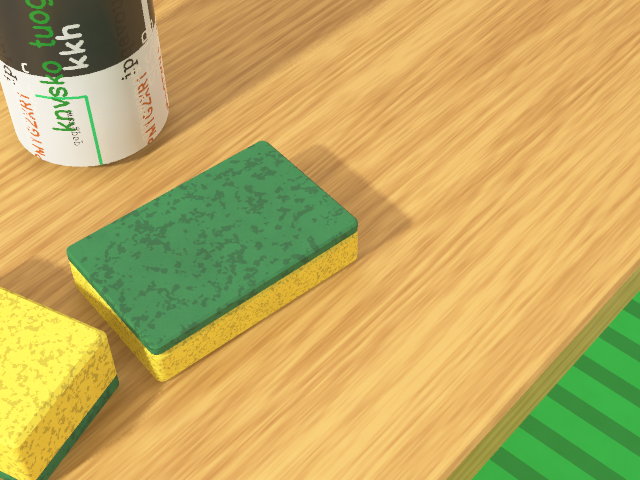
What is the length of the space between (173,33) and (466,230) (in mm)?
201

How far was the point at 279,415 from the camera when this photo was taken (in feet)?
1.356

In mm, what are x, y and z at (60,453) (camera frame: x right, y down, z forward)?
(-95, 78, 398)

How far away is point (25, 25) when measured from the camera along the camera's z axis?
439 millimetres

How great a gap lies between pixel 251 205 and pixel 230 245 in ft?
0.077

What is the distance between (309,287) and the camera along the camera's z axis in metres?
0.451

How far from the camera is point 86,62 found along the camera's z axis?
0.455 m

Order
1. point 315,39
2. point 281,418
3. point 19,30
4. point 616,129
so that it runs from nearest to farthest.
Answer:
point 281,418 → point 19,30 → point 616,129 → point 315,39

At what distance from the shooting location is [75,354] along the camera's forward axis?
15.42 inches

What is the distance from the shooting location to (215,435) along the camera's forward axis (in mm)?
408

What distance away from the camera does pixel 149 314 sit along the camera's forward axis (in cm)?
41.6

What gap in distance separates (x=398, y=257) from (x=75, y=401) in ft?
0.496

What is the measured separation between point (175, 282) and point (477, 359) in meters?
0.123

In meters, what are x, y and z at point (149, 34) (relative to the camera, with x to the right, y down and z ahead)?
(-0.075, -0.090, 0.475)

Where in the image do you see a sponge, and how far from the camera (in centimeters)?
(212, 257), 43.5 centimeters

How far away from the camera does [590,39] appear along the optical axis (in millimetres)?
564

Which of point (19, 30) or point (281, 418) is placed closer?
point (281, 418)

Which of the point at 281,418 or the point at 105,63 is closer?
the point at 281,418
